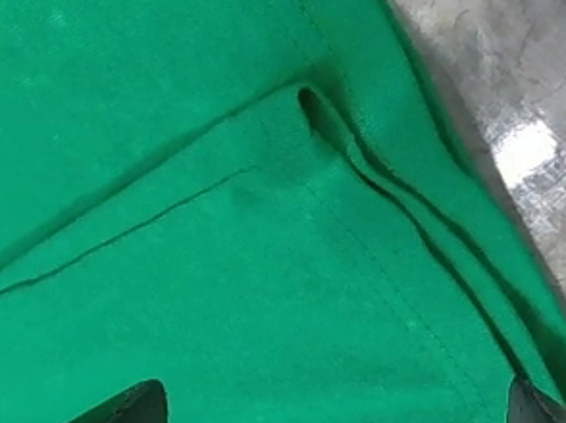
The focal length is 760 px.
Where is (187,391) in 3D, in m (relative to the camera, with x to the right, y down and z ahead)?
(-0.029, 0.055, 0.229)

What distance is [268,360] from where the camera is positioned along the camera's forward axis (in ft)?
0.680

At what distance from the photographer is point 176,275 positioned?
20.1 cm

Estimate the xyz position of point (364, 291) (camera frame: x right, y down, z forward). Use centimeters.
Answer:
(2.0, 1.9, 18.0)

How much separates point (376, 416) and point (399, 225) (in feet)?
0.219

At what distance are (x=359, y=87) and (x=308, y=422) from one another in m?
0.105

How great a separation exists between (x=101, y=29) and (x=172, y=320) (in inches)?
3.17

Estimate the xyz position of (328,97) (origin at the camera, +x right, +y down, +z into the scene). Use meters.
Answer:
(0.009, -0.023, 0.155)

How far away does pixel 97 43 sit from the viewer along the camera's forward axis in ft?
0.571

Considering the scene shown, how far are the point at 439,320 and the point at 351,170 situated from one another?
0.141ft

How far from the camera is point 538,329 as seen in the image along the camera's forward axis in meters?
0.166

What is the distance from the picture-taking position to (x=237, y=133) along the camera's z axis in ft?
0.552

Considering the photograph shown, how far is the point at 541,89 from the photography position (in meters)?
0.141

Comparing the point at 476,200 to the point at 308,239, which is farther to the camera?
the point at 308,239

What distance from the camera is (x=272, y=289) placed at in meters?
0.192

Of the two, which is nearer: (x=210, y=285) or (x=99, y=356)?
(x=210, y=285)

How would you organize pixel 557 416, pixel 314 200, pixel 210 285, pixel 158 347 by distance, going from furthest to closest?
1. pixel 158 347
2. pixel 210 285
3. pixel 314 200
4. pixel 557 416

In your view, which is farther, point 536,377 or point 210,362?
point 210,362

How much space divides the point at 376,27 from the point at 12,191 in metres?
0.115

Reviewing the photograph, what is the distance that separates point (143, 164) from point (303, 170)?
0.044 meters

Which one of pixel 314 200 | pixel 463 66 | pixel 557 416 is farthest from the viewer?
pixel 314 200

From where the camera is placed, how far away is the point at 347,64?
15.1cm

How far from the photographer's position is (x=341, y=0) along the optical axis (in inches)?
5.75
